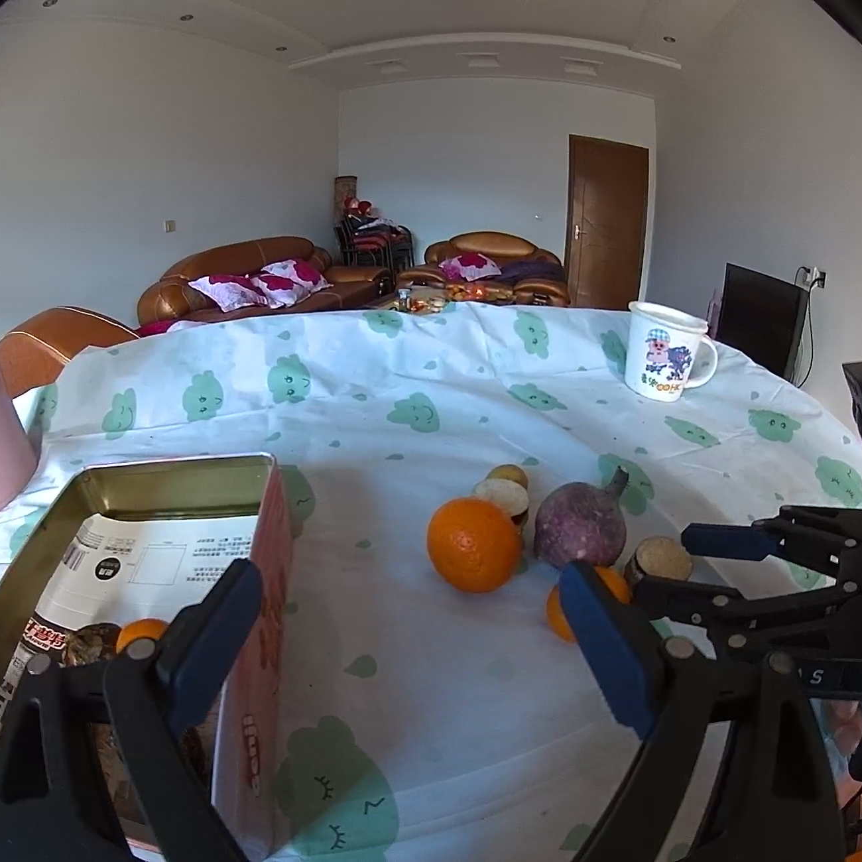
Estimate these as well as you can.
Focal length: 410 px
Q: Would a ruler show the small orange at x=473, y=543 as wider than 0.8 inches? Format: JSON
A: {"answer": true}
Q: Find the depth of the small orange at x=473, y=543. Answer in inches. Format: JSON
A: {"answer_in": 7}
